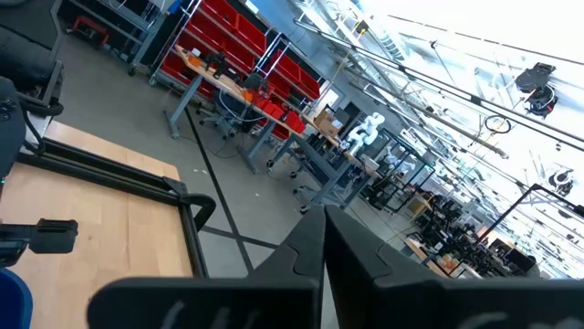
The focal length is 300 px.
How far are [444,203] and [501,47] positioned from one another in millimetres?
2138

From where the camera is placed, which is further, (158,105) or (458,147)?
(458,147)

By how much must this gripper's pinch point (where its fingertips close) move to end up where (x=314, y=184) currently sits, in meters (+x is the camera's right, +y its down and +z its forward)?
(0.325, 0.248, 4.394)

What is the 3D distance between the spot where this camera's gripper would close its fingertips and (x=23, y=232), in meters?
0.314

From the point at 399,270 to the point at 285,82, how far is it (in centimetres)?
442.2

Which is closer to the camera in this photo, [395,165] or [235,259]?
[235,259]

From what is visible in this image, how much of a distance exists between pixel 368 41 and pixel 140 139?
3896 mm

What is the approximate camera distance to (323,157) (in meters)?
3.647

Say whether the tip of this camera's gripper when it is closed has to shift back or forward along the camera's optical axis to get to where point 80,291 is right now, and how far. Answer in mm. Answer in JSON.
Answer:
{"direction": "forward", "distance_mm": 276}

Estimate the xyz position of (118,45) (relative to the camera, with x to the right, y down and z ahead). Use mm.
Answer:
(-2227, -1550, 3750)

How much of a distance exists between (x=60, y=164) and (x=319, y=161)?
319.3 centimetres

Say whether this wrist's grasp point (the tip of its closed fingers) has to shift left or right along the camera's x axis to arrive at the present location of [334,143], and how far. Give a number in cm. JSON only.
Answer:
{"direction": "right", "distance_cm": 50.7}

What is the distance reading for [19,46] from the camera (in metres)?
0.257

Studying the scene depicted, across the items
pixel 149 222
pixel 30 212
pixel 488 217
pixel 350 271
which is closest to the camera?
pixel 350 271

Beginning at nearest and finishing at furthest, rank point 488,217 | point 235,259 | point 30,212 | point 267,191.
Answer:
point 30,212
point 235,259
point 267,191
point 488,217

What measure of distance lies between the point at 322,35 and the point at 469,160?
3.044 m

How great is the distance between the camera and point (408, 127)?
4841 millimetres

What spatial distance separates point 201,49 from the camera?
375.0 cm

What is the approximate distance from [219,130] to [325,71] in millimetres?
2113

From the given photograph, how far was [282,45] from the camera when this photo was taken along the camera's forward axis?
429.2 centimetres

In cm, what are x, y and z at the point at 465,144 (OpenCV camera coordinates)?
(264.0, -33.0, 446.9)

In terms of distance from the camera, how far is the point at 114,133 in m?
2.430

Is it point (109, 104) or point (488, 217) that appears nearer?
point (109, 104)

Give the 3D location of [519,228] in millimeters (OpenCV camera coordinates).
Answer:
(3125, 842, 4024)

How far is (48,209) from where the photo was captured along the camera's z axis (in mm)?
452

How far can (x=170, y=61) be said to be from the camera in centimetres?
371.1

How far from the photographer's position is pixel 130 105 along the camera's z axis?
306.4 cm
